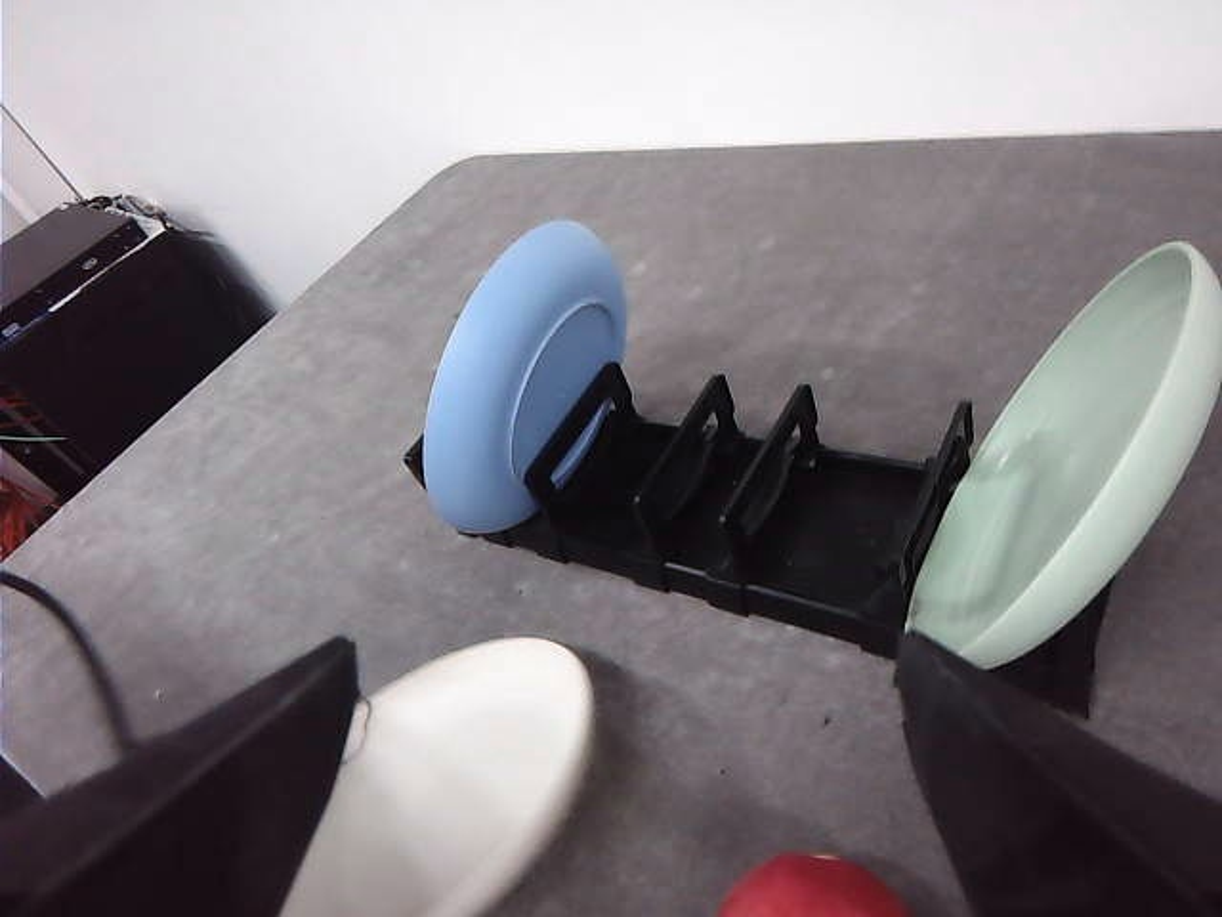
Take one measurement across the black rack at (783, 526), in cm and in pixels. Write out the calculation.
Real span ≈ 22.4 cm
Edges: (562, 423), (932, 531)
Span in pixels = √((932 − 562)² + (531 − 423)²) = 385 px
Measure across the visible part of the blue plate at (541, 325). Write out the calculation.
Real span ≈ 18.2 cm
Edges: (440, 514), (596, 238)
Span in pixels = √((596 − 440)² + (514 − 238)²) = 317 px
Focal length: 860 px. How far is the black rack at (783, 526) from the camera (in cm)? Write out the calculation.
Distance = focal length × real span / span in pixels = 860 × 22.4 / 385 = 50.0 cm
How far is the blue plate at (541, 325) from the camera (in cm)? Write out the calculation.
Distance = focal length × real span / span in pixels = 860 × 18.2 / 317 = 49.4 cm
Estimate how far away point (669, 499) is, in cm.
50.2
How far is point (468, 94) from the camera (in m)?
1.01
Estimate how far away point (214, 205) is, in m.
1.59
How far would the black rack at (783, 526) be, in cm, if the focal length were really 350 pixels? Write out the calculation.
Distance = focal length × real span / span in pixels = 350 × 22.4 / 385 = 20.4 cm
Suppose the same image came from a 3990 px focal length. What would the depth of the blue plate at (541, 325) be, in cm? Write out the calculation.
Distance = focal length × real span / span in pixels = 3990 × 18.2 / 317 = 229.1 cm
